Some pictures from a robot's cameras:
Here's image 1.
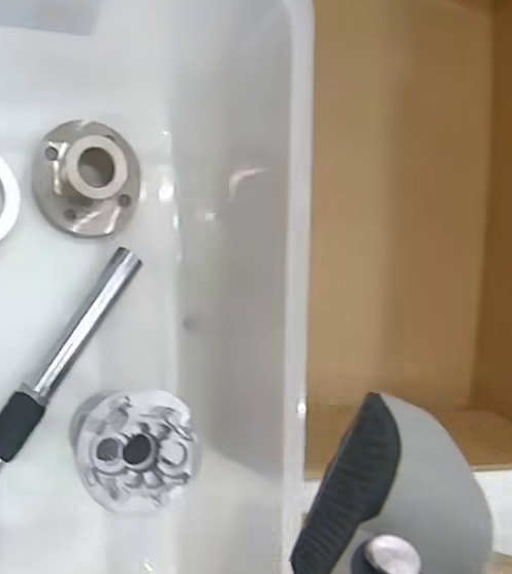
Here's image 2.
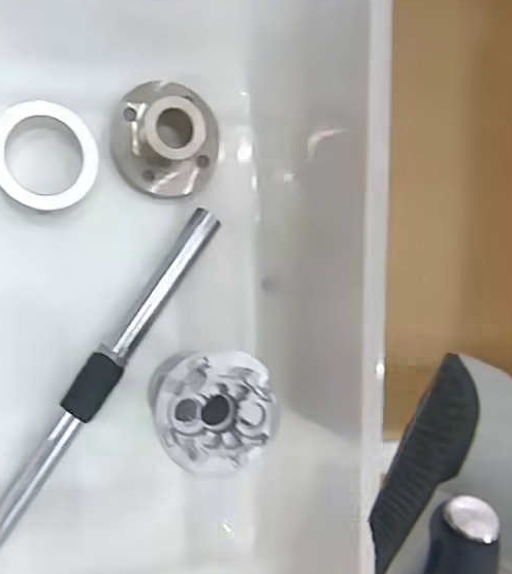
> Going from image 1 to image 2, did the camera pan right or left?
left
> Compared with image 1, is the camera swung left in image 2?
yes
